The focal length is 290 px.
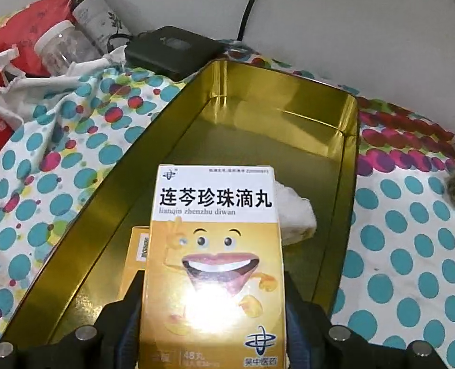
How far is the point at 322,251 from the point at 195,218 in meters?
0.130

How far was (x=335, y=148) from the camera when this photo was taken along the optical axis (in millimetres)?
274

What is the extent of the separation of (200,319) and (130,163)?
5.41 inches

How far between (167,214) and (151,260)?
0.067 ft

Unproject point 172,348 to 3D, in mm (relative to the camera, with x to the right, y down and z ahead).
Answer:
(-19, 57, 88)

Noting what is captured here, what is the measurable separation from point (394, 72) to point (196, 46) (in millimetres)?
269

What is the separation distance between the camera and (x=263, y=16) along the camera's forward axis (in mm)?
345

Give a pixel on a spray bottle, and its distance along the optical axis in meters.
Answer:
[88, 5], 0.350 meters

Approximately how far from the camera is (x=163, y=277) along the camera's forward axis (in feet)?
0.333

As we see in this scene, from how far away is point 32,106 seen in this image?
31.5 cm

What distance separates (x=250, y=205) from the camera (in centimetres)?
11.7

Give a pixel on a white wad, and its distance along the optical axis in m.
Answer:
(295, 211), 0.178 m

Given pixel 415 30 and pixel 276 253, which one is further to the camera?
pixel 415 30

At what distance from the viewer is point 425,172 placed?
0.880 ft

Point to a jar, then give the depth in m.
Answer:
(65,45), 0.325 m

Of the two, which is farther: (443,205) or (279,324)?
(443,205)

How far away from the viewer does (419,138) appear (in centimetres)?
30.3

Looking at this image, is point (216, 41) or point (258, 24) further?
point (216, 41)

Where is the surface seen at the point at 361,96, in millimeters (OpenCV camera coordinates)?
(179, -118, 346)

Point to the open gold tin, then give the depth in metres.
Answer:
[264,119], 0.295 metres

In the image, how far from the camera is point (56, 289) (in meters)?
0.150

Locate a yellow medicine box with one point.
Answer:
[214, 270]
